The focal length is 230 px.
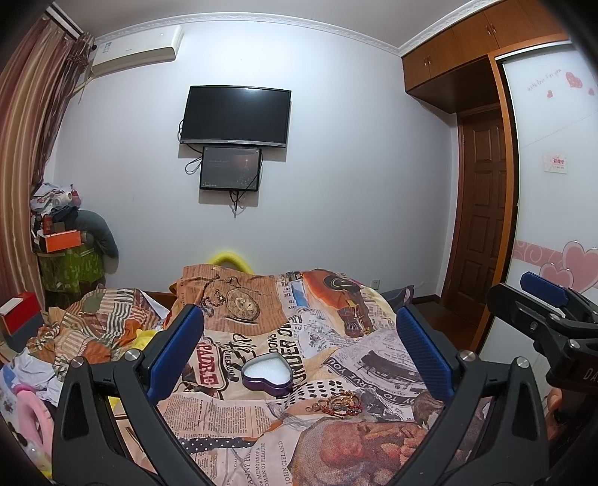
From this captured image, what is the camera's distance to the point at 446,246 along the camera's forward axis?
6.656ft

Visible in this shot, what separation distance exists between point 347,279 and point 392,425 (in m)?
0.79

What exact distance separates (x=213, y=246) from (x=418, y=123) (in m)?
2.07

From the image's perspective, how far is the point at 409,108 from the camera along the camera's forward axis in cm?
168.9

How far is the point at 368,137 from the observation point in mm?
1654

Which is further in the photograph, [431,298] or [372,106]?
[431,298]

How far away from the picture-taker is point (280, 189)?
1576 millimetres

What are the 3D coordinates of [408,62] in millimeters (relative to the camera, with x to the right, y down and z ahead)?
(1023, -1674, 1482)

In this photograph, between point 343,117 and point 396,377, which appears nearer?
point 396,377

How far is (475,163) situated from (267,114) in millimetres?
1895

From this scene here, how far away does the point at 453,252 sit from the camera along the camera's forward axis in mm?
1916

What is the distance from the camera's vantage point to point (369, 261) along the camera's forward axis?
185.6cm

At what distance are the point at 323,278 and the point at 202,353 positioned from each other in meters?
0.66

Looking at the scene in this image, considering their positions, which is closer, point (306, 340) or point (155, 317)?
point (306, 340)

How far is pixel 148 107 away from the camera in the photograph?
121.6 centimetres

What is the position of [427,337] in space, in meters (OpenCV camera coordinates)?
(0.053, 0.041, 0.079)

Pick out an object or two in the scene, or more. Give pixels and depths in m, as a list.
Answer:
- wooden door [481, 217]: 1.568 m
- purple heart-shaped jewelry box [267, 377]: 0.382 m
- television [234, 116]: 1.334 m
- printed bedspread [231, 412]: 0.296 m

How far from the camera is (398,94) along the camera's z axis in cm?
164.2
